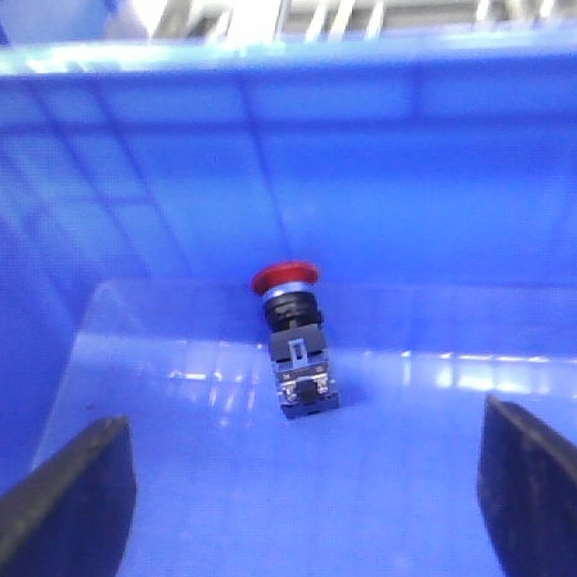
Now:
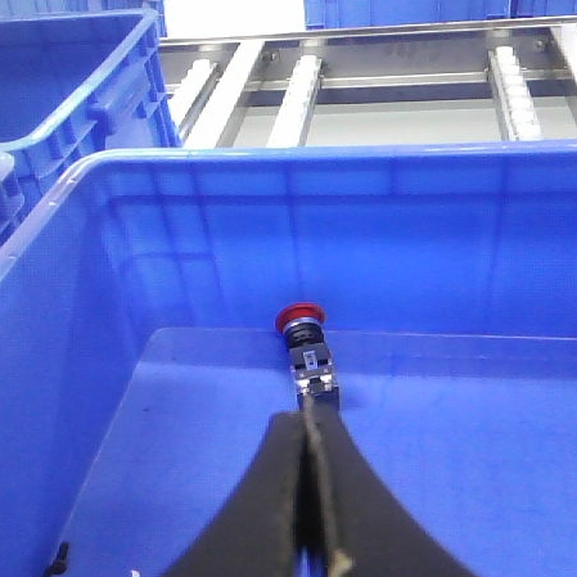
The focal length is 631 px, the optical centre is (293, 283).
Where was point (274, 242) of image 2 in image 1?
[239, 183]
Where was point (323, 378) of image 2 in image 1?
[316, 379]
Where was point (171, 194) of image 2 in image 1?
[72, 123]
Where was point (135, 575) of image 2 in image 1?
out of view
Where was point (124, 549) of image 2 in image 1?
out of view
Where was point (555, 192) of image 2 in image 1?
out of view
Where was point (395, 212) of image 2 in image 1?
[420, 143]
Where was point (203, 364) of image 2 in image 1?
[161, 335]
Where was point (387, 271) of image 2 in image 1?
[407, 218]
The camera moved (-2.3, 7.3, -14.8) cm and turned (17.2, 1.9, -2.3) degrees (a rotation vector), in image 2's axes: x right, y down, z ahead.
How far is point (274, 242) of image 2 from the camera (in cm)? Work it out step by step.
Same point in image 1: (239, 183)
Lens distortion: small
Without the rotation = (239, 183) rotated by (-17.2, -1.9, 2.3) degrees = (218, 371)
Shift in y = 371 - 242 = 129 px
Pixels from centre = 371 - 283 = 88 px
Depth = (focal length · move down - pixels from centre · move ahead) / shift = (631 · 7.3 - 88 · (-14.8)) / 129 = (4606.3 - (-1302.4)) / 129 = 5908.7 / 129 = 45.8 cm
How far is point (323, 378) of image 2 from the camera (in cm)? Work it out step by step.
Same point in image 1: (316, 379)
Lens distortion: small
Without the rotation = (316, 379) rotated by (-17.2, -1.9, 2.3) degrees = (288, 589)
Shift in y = 589 - 378 = 211 px
Pixels from centre = 589 - 283 = 306 px
Depth = (focal length · move down - pixels from centre · move ahead) / shift = (631 · 7.3 - 306 · (-14.8)) / 211 = (4606.3 - (-4528.8)) / 211 = 9135.1 / 211 = 43.3 cm
